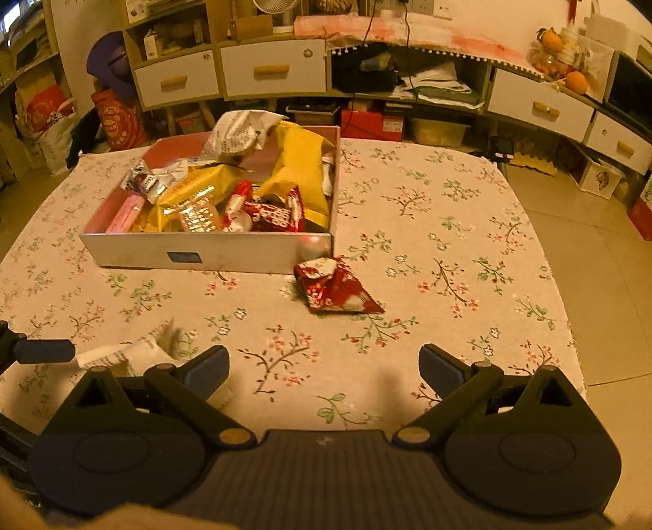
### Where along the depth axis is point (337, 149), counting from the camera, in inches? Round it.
12 inches

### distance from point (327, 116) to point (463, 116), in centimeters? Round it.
52 centimeters

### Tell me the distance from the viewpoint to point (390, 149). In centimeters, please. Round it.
39 centimeters

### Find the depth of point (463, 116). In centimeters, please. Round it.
93 centimeters

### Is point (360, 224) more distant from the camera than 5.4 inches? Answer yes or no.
Yes

